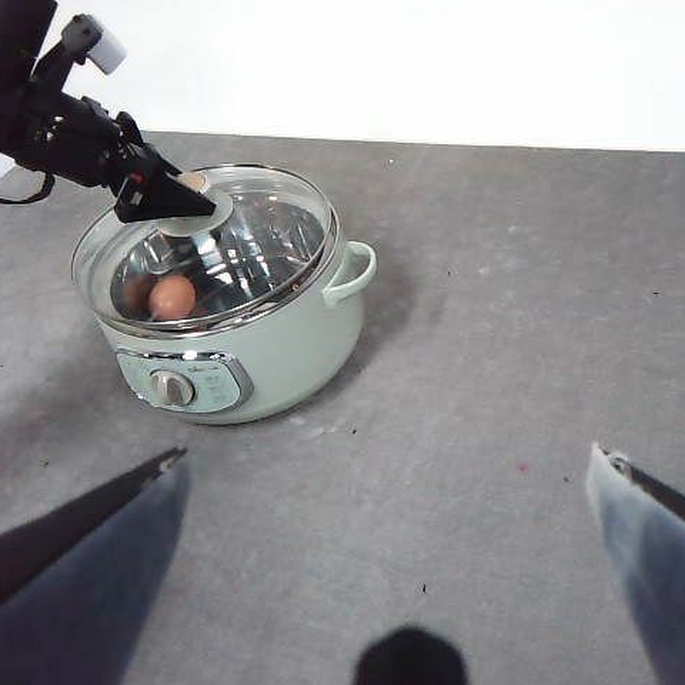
**how far the pot at [277, 364] from gripper fingers
A: 17.2 inches
B: 34.0 inches**
A

